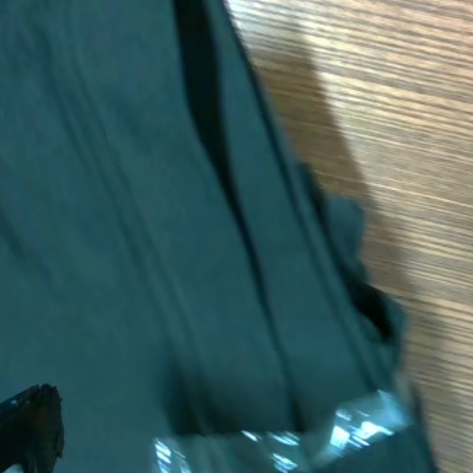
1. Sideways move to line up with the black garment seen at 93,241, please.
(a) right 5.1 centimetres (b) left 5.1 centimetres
(b) left 5.1 centimetres
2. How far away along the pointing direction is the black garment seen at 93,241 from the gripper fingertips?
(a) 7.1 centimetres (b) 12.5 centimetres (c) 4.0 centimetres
(c) 4.0 centimetres
